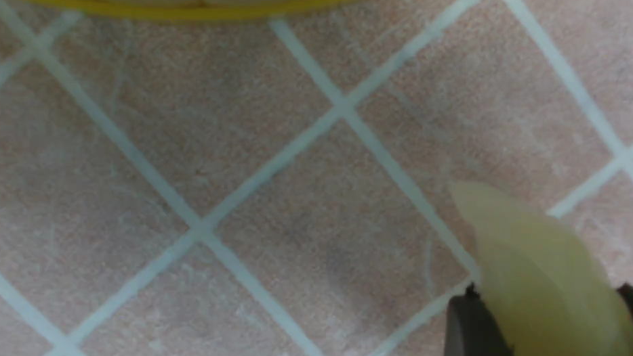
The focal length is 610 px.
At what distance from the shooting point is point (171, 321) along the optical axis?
0.451 ft

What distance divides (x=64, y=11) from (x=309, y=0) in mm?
50

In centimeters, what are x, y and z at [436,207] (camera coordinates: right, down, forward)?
(2.7, 0.7, 13.8)

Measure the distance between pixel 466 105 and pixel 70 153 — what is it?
0.086m

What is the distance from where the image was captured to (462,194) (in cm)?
13.8

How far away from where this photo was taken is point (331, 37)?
0.130 metres

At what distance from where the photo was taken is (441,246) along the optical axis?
0.140 metres

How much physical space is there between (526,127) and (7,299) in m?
0.120

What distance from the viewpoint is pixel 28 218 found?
0.431ft

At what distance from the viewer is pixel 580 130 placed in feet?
0.454

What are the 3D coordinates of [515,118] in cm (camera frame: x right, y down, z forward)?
(4.4, -1.3, 13.7)

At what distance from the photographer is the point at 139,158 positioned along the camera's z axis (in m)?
0.131

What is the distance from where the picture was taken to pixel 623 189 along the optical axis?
14.1 cm

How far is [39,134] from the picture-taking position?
12.8 centimetres

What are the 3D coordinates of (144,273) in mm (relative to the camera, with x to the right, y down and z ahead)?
(-38, 21, 135)

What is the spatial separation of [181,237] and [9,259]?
0.122 feet

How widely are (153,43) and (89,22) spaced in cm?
1.3
